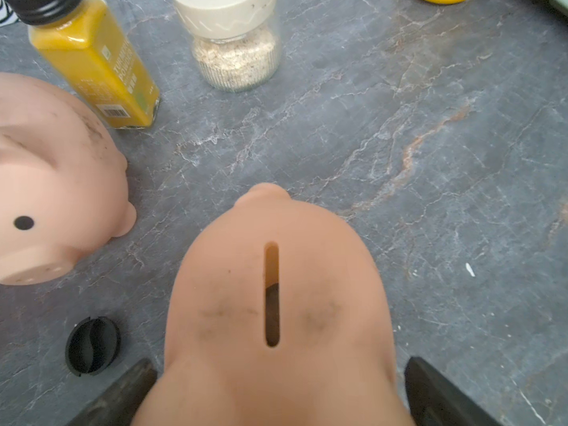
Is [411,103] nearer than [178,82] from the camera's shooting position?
Yes

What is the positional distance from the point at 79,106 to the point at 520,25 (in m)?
0.37

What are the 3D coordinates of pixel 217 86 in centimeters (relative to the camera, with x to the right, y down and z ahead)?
(-6.2, -10.8, 24.5)

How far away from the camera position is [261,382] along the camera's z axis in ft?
0.24

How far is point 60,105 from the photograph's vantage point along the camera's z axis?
15.4cm

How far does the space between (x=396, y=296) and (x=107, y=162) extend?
8.21 inches

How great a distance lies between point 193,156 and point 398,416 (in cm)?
21.7

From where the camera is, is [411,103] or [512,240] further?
[411,103]

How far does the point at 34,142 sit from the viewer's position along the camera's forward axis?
132mm

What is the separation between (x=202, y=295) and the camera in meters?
0.09

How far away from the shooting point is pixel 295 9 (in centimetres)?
28.3

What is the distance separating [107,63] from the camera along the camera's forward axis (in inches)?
7.26

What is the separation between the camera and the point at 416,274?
186 millimetres

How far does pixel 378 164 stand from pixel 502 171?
9.2cm

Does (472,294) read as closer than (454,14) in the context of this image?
Yes

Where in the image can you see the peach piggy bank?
[273, 290]

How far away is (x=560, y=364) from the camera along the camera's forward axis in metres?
0.16

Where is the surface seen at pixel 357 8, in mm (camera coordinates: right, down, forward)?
(75, -196, 277)
